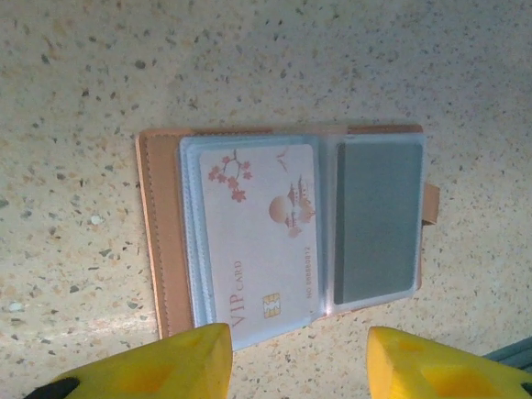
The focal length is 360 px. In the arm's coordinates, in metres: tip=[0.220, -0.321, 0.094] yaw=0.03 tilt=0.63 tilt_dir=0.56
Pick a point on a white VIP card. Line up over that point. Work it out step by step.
White VIP card: pixel (261, 242)
Going straight down, the gripper lands at: (210, 270)
Offset right in the image ≈ 0.024 m
Offset up in the image ≈ 0.009 m
Image right, in the arm's axes = (cos(yaw), sin(yaw)) = (cos(0.03), sin(0.03)) = (1.000, 0.030)
Image up, in the arm's axes = (-sin(yaw), cos(yaw)) = (-0.030, 1.000)
Move = offset right × image right + offset up × image up = 0.024 × (1.000, 0.030) + 0.009 × (-0.030, 1.000) = (0.024, 0.010) m
New position = tip + move = (0.220, -0.321) + (0.024, 0.010) = (0.244, -0.311) m
Distance to move = √(0.024² + 0.010²) = 0.026 m
Lined up to begin with (within 0.02 m)? 0.026 ≥ 0.02, so no
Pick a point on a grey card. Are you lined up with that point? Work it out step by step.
Grey card: pixel (375, 219)
Going straight down, the gripper lands at: (210, 270)
Offset right in the image ≈ 0.089 m
Offset up in the image ≈ 0.014 m
Image right, in the arm's axes = (cos(yaw), sin(yaw)) = (cos(0.03), sin(0.03)) = (1.000, 0.030)
Image up, in the arm's axes = (-sin(yaw), cos(yaw)) = (-0.030, 1.000)
Move = offset right × image right + offset up × image up = 0.089 × (1.000, 0.030) + 0.014 × (-0.030, 1.000) = (0.089, 0.017) m
New position = tip + move = (0.220, -0.321) + (0.089, 0.017) = (0.309, -0.304) m
Distance to move = √(0.089² + 0.017²) = 0.091 m
Lined up (within 0.02 m)? 0.091 ≥ 0.02, so no
